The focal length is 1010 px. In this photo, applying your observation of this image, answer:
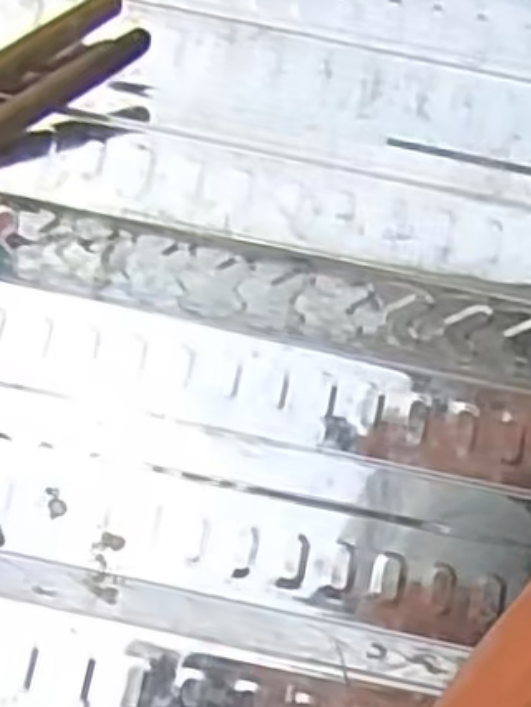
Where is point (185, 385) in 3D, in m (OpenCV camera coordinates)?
(-0.045, 0.018, 0.555)

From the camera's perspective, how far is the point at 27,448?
0.535 meters

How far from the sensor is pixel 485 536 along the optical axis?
53.6 cm

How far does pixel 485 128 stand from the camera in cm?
56.6

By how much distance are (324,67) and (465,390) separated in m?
0.193

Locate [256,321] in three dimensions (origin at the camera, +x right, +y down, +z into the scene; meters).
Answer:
(-0.005, -0.017, 0.556)

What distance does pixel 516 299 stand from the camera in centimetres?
54.0

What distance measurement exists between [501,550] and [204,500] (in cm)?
15.9

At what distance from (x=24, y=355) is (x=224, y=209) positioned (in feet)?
0.445

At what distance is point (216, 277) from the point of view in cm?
54.5

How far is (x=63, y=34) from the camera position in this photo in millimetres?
543

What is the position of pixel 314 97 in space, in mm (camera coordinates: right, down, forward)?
(26, -138, 567)

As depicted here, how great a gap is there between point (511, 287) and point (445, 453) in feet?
0.307

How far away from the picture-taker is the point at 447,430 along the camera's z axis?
0.556m

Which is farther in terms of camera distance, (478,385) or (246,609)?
(478,385)

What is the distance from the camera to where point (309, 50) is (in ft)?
1.891

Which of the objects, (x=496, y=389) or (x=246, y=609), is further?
(x=496, y=389)

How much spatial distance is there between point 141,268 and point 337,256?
105 millimetres

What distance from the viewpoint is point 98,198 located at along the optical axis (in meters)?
0.532

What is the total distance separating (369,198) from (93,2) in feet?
0.585
